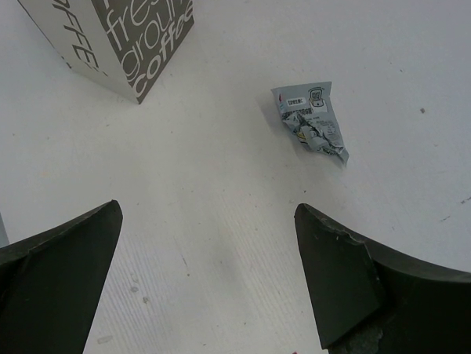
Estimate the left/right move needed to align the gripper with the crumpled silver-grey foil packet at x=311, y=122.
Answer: right 9.9 cm
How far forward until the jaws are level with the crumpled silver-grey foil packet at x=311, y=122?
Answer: ~16.2 cm
